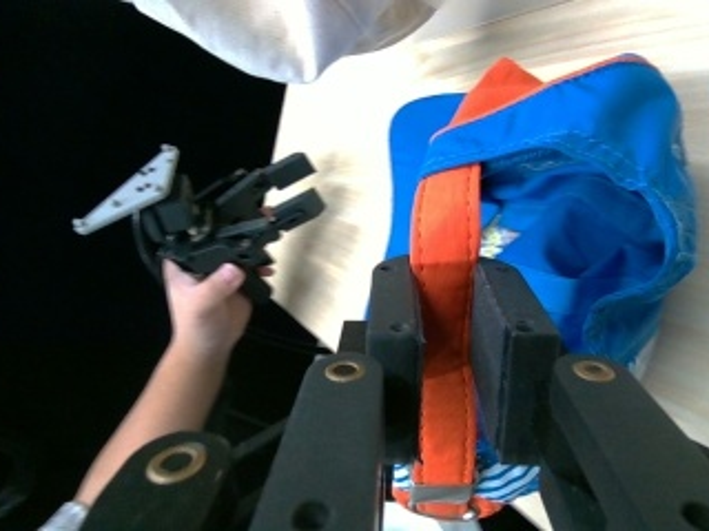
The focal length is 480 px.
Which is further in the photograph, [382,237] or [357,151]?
[357,151]

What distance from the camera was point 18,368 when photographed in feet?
3.720

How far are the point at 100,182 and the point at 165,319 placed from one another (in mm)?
365

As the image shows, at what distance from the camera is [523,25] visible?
256mm

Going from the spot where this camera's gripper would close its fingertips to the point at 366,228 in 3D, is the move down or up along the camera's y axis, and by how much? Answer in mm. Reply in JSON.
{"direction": "up", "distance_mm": 38}

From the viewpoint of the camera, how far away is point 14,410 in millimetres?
1150

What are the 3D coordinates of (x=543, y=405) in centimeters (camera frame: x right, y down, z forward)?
(3.0, 2.2, 7.4)

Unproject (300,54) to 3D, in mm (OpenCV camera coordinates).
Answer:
(-22, -88, 202)

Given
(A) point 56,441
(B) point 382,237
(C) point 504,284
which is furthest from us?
(A) point 56,441

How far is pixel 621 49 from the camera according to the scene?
20.3 cm

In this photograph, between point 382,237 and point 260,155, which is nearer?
point 382,237

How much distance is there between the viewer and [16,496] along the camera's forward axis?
1.199m

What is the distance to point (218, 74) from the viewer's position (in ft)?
3.932

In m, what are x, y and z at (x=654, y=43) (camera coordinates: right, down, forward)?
(0.126, -0.094, 0.190)

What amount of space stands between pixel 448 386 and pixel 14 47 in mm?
1211

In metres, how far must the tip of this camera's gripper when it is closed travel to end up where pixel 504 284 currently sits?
0.024

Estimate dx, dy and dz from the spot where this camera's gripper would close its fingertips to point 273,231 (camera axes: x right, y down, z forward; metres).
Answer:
(-0.083, -0.036, 0.283)

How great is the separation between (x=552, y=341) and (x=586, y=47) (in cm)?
20.5

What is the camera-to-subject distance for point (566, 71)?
0.752 ft

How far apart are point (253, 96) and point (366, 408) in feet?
4.243

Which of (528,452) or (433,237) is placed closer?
(528,452)

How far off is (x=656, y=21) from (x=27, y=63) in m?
1.170

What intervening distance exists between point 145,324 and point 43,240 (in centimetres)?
29.4

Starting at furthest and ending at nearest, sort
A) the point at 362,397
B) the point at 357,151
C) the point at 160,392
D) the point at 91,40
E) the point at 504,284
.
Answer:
the point at 91,40
the point at 160,392
the point at 357,151
the point at 504,284
the point at 362,397

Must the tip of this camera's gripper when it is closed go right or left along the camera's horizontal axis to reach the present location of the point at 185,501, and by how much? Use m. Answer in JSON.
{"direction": "left", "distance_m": 0.037}

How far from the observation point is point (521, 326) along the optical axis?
0.247 ft

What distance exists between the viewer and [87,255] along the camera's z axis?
114.9 centimetres
